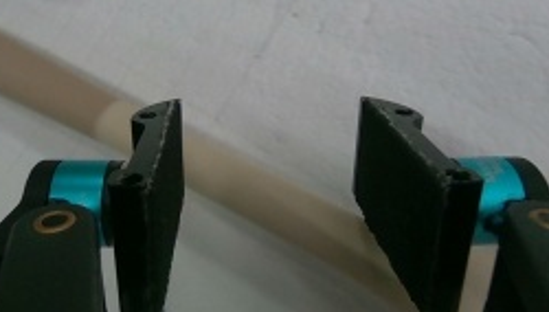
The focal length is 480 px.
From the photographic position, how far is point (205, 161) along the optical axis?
143 millimetres

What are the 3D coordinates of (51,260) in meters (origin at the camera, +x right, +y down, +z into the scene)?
(-0.029, 0.013, 0.060)

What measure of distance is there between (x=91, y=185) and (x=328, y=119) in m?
0.077

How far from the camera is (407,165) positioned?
0.269 ft

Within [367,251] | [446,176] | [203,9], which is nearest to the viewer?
[446,176]

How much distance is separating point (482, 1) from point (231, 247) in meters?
0.097

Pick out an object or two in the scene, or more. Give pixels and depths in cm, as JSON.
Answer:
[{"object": "spoon", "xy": [218, 176], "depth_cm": 14.1}]

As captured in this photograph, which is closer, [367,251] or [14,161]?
[367,251]

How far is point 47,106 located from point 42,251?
0.114m

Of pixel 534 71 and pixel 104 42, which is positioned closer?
pixel 534 71

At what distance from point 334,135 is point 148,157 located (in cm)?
6.9

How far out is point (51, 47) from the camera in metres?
0.176

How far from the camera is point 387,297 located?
12.2cm

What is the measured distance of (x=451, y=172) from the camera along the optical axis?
0.243 feet

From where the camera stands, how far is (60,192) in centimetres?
7.7

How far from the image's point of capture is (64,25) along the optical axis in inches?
6.96

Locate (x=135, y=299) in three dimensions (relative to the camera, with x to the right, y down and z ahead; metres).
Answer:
(-0.023, 0.023, 0.076)

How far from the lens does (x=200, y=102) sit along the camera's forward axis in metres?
0.151
